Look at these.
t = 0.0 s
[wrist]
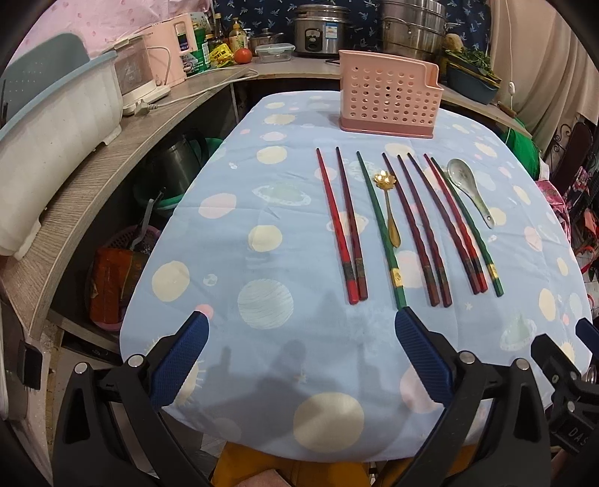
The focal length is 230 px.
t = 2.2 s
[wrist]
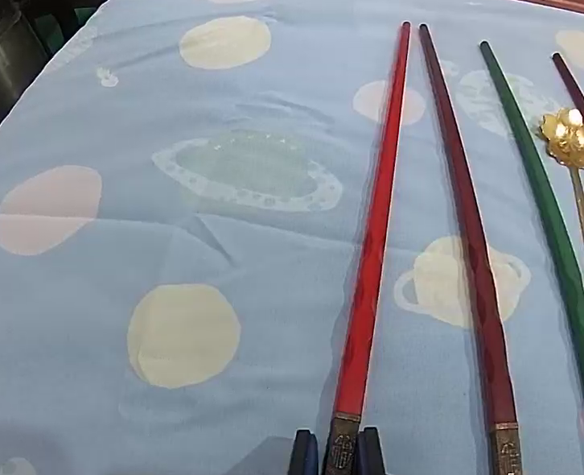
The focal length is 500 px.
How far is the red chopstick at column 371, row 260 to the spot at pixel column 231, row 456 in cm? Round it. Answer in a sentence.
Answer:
It comes to 7 centimeters.
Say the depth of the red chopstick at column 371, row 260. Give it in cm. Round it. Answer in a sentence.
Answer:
I'd estimate 15 centimeters.
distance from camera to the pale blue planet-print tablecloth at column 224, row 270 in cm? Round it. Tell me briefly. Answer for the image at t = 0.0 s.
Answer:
21 centimeters from the camera.
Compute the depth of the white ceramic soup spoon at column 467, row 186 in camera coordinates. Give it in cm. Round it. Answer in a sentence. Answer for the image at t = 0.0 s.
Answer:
The white ceramic soup spoon at column 467, row 186 sits about 27 centimeters away.
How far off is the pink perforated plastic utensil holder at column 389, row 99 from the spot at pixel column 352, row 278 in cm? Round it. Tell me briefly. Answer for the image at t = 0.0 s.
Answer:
31 centimeters or so.
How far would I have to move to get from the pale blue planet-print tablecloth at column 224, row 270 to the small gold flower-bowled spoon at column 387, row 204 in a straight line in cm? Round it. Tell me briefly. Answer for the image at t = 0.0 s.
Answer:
Close to 20 centimeters.
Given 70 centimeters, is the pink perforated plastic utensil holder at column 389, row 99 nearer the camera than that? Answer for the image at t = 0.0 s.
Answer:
Yes
